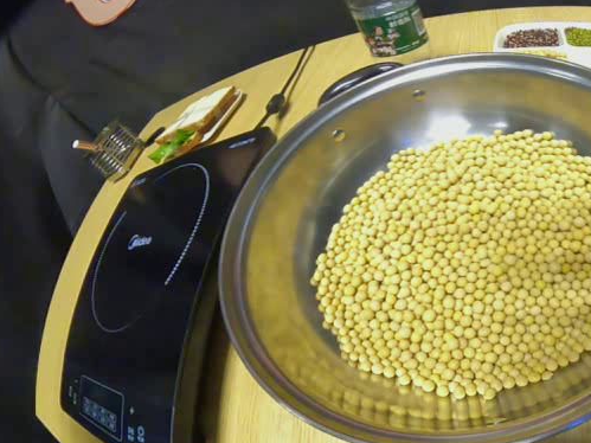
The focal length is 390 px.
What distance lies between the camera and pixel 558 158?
0.176 metres

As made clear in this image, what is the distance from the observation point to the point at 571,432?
113 millimetres

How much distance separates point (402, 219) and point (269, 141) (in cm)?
18.1

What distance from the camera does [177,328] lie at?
251 millimetres

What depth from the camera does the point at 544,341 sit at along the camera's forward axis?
133mm

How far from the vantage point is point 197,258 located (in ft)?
0.925

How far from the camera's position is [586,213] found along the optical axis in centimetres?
15.0

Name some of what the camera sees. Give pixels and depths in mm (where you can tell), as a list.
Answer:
- flat black induction cooktop (142, 301)
- wide stainless-steel pot (278, 203): 237 mm

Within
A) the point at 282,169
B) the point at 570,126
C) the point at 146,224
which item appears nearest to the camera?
the point at 570,126

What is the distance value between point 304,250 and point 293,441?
136 mm

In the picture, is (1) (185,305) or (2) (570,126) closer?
(2) (570,126)

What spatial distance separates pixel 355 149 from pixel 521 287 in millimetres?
147

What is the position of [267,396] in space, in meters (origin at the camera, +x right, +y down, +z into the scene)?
(-0.029, 0.129, 0.237)

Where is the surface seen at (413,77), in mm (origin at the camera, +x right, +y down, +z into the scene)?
(66, -107, 223)

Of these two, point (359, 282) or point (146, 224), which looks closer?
point (359, 282)

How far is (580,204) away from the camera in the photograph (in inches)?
6.09

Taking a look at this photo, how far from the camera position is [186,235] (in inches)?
12.16

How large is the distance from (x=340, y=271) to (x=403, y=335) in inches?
2.29
